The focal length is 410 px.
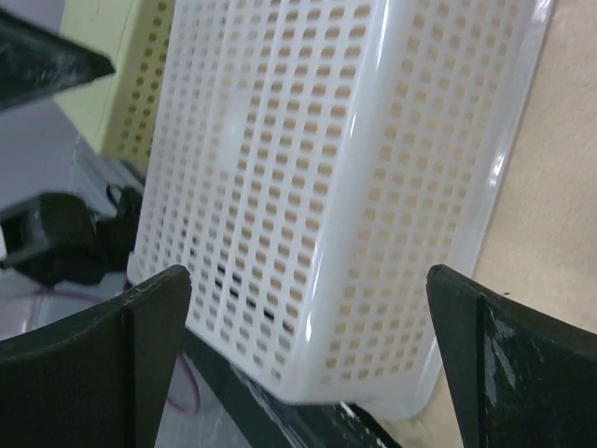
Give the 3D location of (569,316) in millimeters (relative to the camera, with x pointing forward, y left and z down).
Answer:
(214, -148, 51)

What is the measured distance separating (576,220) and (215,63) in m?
0.234

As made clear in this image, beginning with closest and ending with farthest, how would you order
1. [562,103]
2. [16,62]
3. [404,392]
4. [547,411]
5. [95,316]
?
[547,411], [95,316], [16,62], [562,103], [404,392]

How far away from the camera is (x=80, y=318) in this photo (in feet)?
0.315

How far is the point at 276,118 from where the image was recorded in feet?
0.739

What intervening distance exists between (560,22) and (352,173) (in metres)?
0.153

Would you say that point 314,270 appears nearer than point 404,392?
Yes

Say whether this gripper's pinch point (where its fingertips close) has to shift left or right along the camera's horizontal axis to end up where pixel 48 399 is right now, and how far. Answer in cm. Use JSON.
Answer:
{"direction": "left", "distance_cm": 4.7}

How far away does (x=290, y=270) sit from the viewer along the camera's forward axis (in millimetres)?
213

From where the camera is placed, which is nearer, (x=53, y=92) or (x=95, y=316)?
(x=95, y=316)

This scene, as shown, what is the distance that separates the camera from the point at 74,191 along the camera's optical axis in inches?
26.81

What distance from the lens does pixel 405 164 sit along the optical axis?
0.203m

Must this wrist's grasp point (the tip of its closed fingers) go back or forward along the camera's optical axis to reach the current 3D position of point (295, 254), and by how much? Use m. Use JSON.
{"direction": "forward", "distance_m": 0.062}

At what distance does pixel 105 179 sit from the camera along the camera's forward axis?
0.607m

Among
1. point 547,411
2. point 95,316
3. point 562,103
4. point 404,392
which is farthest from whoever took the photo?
point 404,392

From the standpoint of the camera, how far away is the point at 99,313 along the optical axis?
0.099 meters

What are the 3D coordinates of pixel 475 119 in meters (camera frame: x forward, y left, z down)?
(0.225, -0.100, -0.059)

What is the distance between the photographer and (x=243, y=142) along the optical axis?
0.800 feet

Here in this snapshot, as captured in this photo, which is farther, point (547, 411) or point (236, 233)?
point (236, 233)

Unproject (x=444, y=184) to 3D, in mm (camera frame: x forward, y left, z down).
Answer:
(223, -82, -22)

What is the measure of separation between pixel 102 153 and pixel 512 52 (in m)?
0.389

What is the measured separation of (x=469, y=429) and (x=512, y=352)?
0.125 ft

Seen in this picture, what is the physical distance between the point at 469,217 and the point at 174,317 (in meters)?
0.186

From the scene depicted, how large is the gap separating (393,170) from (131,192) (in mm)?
423

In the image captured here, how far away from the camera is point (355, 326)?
0.216 meters

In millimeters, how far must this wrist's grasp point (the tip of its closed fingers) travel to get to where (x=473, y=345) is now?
63

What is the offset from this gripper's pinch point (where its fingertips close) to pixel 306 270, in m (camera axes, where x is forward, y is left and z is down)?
(0.055, 0.000, 0.006)
